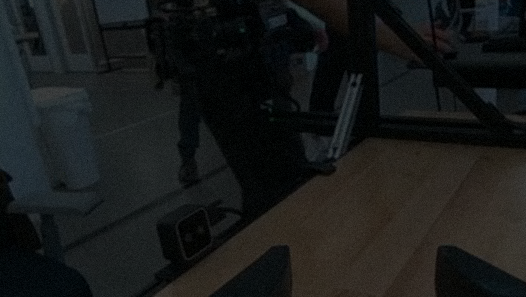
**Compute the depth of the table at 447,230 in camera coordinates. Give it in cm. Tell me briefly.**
Roughly 49 centimetres.

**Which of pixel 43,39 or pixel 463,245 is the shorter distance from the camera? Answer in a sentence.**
Pixel 463,245 is closest.

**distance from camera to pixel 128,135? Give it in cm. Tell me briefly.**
Roughly 420 centimetres.

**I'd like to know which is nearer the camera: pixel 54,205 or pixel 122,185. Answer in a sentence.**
The closer one is pixel 54,205.

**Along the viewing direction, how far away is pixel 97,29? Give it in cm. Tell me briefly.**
Looks like 465 centimetres.

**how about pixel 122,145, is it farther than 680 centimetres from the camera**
No.

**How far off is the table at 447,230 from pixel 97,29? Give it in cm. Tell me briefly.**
Approximately 463 centimetres.

